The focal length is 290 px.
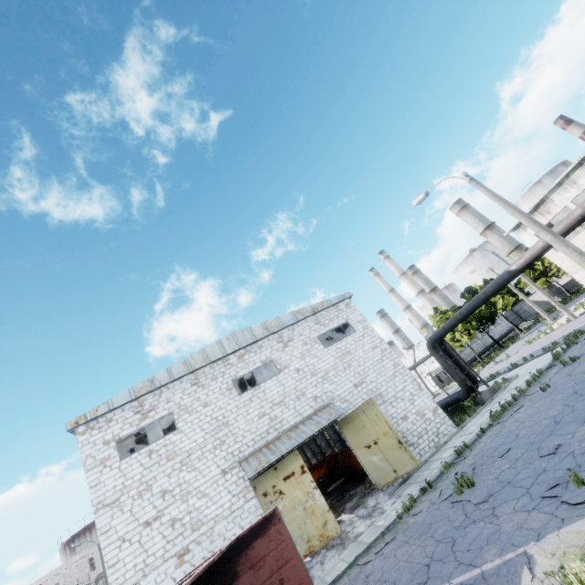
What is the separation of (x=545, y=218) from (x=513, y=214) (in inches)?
957

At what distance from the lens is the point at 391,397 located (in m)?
18.6

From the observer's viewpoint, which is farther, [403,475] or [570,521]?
[403,475]

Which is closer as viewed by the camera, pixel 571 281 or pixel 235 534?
pixel 235 534

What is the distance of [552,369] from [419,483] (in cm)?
1016

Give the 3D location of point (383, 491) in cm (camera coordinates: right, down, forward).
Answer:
(481, 1051, 1546)

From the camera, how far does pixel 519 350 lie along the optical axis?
31141 mm

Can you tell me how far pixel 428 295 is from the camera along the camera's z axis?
230 ft

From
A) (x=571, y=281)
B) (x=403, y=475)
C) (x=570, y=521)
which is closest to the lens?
(x=570, y=521)

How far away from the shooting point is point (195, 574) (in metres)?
6.25

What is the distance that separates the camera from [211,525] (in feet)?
44.5

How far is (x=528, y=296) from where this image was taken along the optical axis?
5344 cm

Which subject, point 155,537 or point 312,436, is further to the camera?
point 312,436

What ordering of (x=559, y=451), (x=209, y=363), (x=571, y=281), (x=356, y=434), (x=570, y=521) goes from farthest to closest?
1. (x=571, y=281)
2. (x=209, y=363)
3. (x=356, y=434)
4. (x=559, y=451)
5. (x=570, y=521)

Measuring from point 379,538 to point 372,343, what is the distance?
37.9ft

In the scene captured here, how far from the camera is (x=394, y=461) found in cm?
1520

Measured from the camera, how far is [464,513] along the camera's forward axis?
8.74m

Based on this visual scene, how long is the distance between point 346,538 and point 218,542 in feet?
19.1

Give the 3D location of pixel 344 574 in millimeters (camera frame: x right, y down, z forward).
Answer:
(1825, 9964, 10336)

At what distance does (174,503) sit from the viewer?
544 inches

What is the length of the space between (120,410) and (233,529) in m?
8.30

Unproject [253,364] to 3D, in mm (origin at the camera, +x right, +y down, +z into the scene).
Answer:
(-2451, 4527, 18453)

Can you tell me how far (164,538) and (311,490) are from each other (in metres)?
6.85
